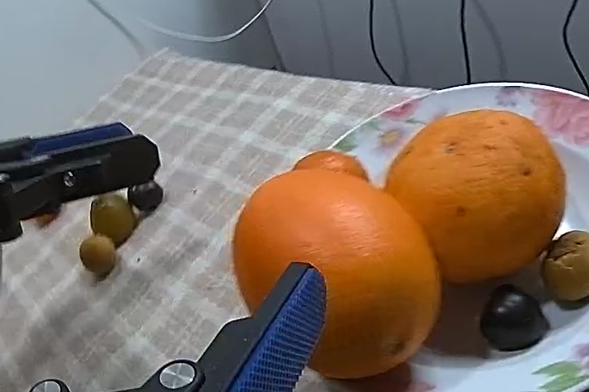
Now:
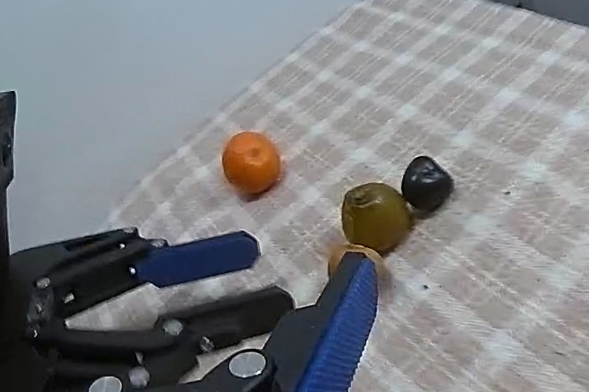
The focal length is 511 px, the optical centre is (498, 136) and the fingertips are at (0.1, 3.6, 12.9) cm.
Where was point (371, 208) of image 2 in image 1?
[105, 208]
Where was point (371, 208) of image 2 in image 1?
[105, 208]
